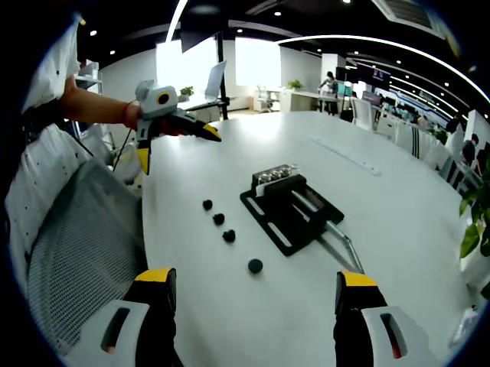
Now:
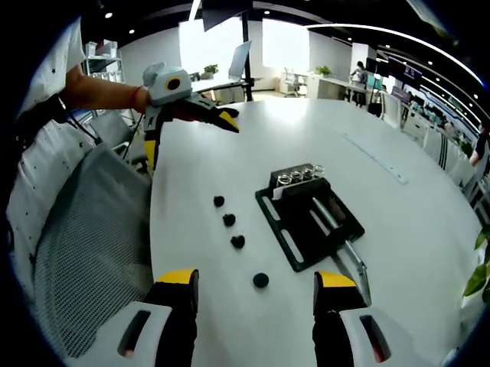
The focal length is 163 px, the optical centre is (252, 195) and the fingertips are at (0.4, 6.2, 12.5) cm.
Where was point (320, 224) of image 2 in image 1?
[301, 213]
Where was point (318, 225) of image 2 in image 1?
[300, 213]
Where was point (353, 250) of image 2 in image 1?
[334, 227]
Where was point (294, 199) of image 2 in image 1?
[275, 195]
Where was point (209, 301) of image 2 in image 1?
[205, 291]
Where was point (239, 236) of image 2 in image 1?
[229, 231]
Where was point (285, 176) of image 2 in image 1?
[265, 175]
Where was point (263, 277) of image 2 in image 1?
[257, 262]
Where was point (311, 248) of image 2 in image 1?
[297, 234]
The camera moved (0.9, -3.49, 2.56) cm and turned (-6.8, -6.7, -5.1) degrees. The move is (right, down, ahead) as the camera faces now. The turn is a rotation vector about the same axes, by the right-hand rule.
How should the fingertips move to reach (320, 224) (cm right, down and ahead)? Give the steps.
In image 1: (301, 213)
Lens distortion: small
Corrected for the turn = (301, 213) rotated by (6.8, 6.7, 5.1) degrees = (321, 199)
Shift in y = 199 - 224 = -25 px
Pixels from centre = 199 - 195 = 4 px
Depth = (focal length * move down - pixels from centre * move ahead) / shift = (163 * (-3.49) - 4 * 2.56) / (-25) = (-568.87 - 10.24) / (-25) = -579.11 / (-25) = 23.2 cm
Right of the camera: about 10.4 cm
Down from the camera: about 4.4 cm
From the fingertips = (right, down, depth) - fingertips = (10.4, 4.4, 23.2) - (0.4, 6.2, 12.5) = (10.0, -1.8, 10.7) cm
Between the fingers? no
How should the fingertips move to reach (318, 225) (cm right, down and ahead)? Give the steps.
In image 1: (300, 213)
Lens distortion: small
Corrected for the turn = (300, 213) rotated by (6.8, 6.7, 5.1) degrees = (320, 199)
Shift in y = 199 - 225 = -26 px
Pixels from centre = 199 - 195 = 4 px
Depth = (focal length * move down - pixels from centre * move ahead) / shift = (163 * (-3.49) - 4 * 2.56) / (-26) = (-568.87 - 10.24) / (-26) = -579.11 / (-26) = 22.3 cm
Right of the camera: about 9.8 cm
Down from the camera: about 4.3 cm
From the fingertips = (right, down, depth) - fingertips = (9.8, 4.3, 22.3) - (0.4, 6.2, 12.5) = (9.4, -1.9, 9.8) cm
Between the fingers? no
